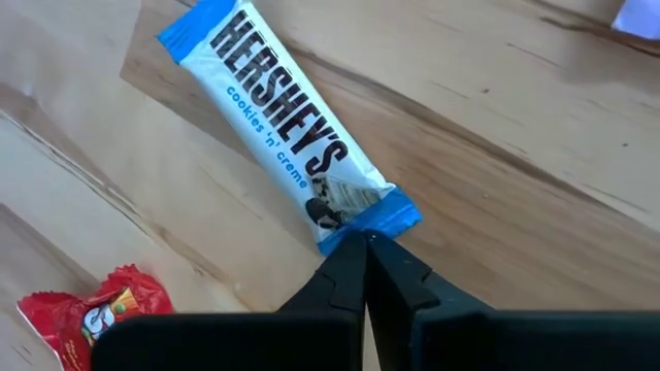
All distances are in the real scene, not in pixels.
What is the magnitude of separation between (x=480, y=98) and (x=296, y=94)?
0.050 meters

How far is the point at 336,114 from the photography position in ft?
0.323

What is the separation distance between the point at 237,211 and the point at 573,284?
10.1 centimetres

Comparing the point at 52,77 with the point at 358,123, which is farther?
the point at 52,77

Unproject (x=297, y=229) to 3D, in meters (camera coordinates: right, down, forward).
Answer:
(-0.013, 0.014, 0.107)

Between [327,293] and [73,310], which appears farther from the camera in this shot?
[73,310]

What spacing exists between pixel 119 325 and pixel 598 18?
0.111 metres

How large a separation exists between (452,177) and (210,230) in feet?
0.264

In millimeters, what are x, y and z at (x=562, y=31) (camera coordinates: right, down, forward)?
(56, -38, 82)

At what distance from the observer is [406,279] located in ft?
0.231

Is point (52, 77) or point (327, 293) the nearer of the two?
point (327, 293)

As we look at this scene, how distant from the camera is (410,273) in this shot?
7.4 centimetres

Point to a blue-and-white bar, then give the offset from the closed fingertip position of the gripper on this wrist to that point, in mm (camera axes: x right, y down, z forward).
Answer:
(278, 123), offset (-27, -37, -13)

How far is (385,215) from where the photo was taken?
9.7 centimetres

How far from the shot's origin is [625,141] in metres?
0.082

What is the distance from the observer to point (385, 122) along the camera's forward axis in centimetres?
9.5

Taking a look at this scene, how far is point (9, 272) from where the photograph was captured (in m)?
0.142

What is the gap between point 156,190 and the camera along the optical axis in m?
0.118
